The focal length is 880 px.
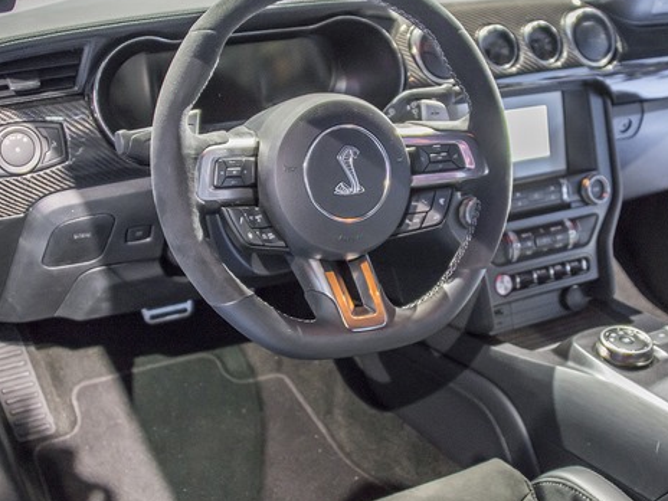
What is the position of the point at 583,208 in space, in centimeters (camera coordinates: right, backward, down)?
(60, -210, -10)

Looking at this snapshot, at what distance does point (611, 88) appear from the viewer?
213cm

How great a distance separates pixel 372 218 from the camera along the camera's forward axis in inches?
49.9

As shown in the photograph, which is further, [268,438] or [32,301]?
[268,438]

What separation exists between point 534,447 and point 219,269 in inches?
40.0

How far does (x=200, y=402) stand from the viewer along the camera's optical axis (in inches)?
92.5

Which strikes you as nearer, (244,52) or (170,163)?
(170,163)

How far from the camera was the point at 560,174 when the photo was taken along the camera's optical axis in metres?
2.09

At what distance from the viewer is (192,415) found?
2317 mm

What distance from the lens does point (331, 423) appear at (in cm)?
238

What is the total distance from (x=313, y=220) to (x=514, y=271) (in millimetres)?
922

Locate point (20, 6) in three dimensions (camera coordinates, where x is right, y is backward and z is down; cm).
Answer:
(-63, -177, -49)

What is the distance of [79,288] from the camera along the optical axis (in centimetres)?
185

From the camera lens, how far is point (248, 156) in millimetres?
1238

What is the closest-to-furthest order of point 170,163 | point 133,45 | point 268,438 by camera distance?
point 170,163 → point 133,45 → point 268,438

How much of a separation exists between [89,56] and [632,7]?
1.34 metres

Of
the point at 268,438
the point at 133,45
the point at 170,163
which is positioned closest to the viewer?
the point at 170,163

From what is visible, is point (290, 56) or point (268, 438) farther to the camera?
point (268, 438)

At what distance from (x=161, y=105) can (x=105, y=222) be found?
0.64 metres

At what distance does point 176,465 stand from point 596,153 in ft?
4.22

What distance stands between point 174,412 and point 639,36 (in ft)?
4.99

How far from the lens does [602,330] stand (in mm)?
1908

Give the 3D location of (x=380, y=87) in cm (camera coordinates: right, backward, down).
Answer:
(10, -187, -35)
